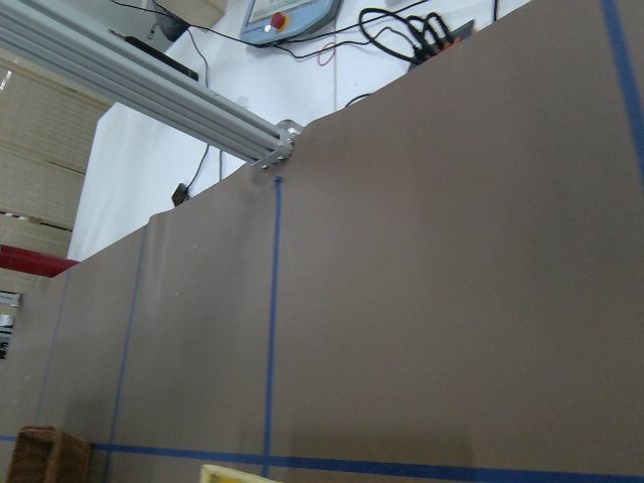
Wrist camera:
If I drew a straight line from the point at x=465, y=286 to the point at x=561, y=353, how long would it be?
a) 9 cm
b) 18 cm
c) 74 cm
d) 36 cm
a

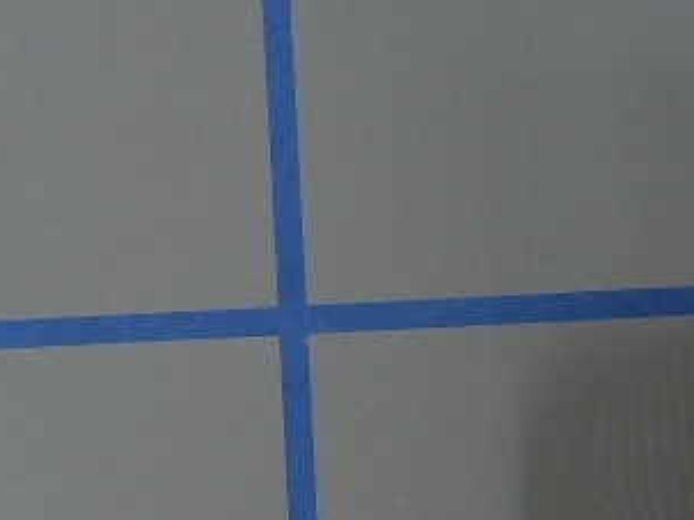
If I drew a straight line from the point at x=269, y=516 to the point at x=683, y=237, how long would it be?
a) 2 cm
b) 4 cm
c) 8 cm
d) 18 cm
d

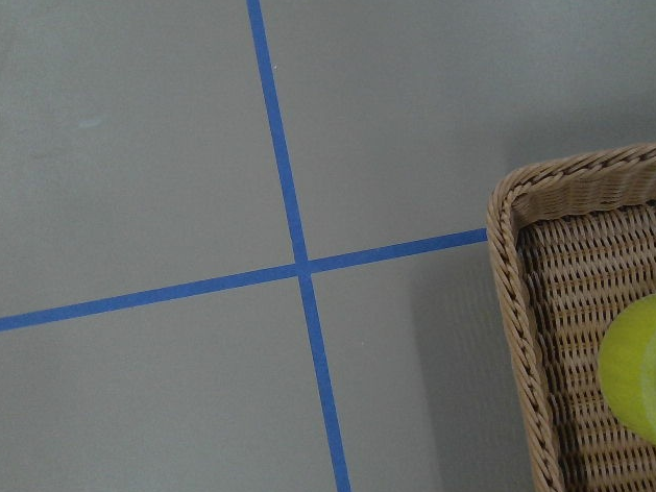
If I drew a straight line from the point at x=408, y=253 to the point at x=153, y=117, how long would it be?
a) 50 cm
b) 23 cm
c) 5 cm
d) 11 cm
b

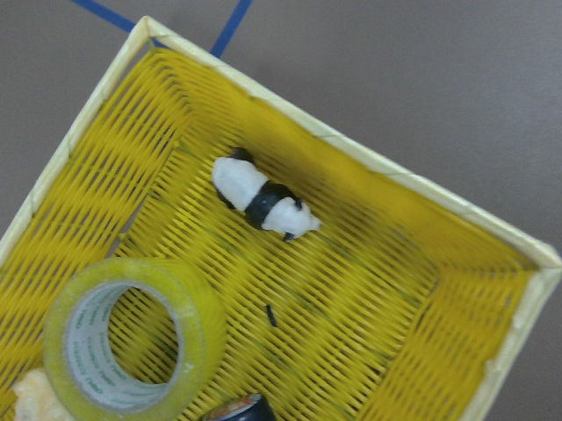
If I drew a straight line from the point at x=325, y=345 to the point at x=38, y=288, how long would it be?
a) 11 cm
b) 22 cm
b

